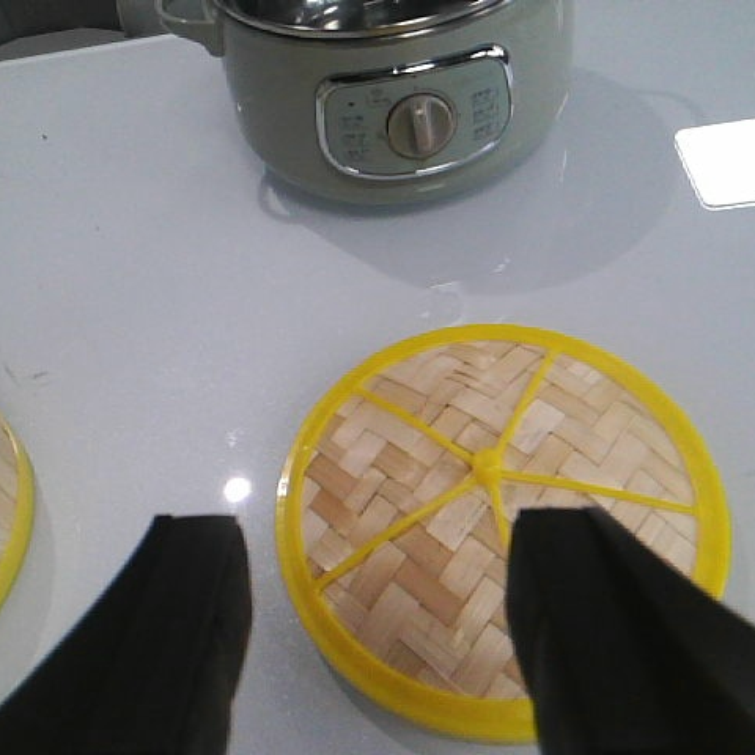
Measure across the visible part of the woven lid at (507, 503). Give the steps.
True size ≈ 22.0 cm
Edge pixels: (321, 647), (656, 389)
Apparent size = √((656 - 321)² + (647 - 389)²) = 423 px
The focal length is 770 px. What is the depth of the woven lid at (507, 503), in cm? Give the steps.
Distance from the camera = focal length · true size / apparent size = 770 · 22.0 / 423 = 40.0 cm
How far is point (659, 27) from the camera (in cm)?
65.4
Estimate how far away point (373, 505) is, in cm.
38.8
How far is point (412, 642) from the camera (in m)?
0.35
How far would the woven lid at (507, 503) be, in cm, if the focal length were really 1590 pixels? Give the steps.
Distance from the camera = focal length · true size / apparent size = 1590 · 22.0 / 423 = 82.7 cm
